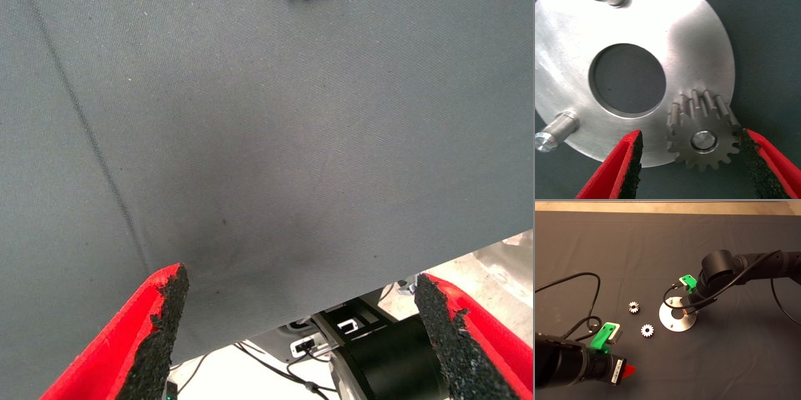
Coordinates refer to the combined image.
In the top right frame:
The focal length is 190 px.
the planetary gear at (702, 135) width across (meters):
0.035
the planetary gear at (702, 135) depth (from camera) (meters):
0.098
